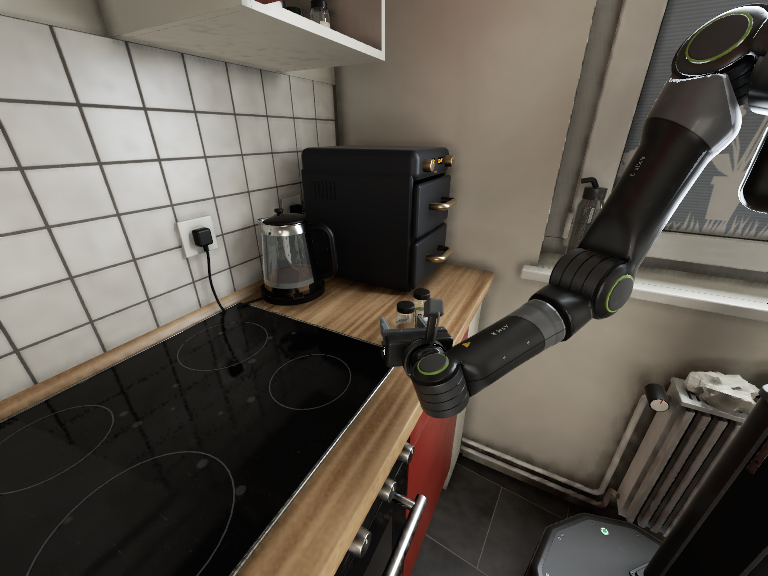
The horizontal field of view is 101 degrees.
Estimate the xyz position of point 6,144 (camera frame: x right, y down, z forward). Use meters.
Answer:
(-0.563, -0.214, 0.478)

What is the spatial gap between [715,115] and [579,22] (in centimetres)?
52.8

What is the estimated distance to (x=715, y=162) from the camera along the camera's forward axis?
835mm

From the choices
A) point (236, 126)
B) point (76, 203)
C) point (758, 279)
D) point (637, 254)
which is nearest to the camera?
point (637, 254)

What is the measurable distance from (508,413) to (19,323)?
54.99 inches

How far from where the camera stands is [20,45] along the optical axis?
18.53 inches

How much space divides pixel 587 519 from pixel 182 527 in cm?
114.1

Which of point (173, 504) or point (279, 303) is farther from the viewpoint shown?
point (279, 303)

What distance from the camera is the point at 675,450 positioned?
2.995 ft

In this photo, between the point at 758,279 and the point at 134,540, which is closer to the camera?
the point at 134,540

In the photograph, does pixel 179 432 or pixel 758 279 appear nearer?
pixel 179 432

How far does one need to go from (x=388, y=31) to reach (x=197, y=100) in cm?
60.4

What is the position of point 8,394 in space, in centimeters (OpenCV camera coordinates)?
(-62.6, 17.8, 53.4)

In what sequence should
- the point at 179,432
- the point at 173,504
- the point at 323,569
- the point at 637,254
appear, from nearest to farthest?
1. the point at 323,569
2. the point at 173,504
3. the point at 637,254
4. the point at 179,432

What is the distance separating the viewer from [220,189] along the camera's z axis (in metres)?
0.793

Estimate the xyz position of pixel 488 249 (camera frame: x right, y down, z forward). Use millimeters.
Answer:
(346, -128, 1061)

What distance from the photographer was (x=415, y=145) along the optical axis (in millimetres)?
1043

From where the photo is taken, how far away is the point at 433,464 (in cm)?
91.2

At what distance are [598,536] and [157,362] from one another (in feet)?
4.158

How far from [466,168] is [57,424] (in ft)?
3.567

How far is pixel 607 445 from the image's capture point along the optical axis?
112.8 centimetres

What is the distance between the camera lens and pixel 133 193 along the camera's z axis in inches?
24.92

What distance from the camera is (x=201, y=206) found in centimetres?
76.0
